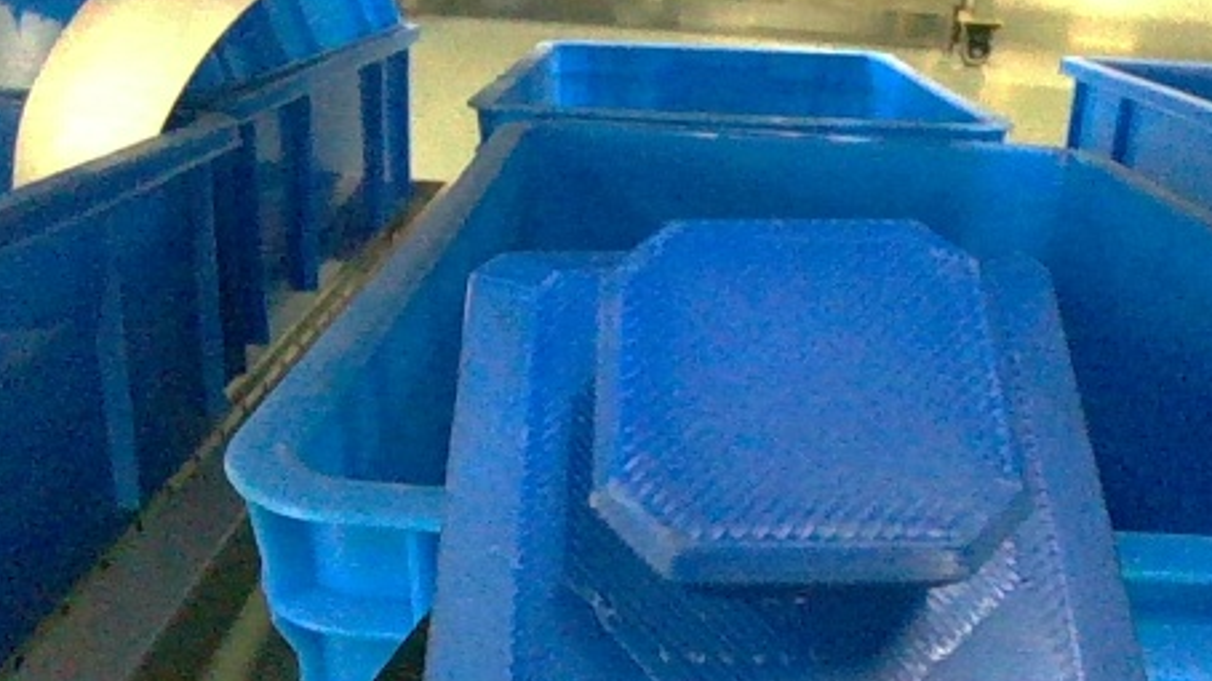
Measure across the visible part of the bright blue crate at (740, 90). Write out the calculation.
Real size ≈ 33.6 cm
Endpoints: (481, 90), (949, 90)
Size in the image = 949 − 481 = 468 px
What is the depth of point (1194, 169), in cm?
75.7
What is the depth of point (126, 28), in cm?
52.1
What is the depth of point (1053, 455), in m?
0.07
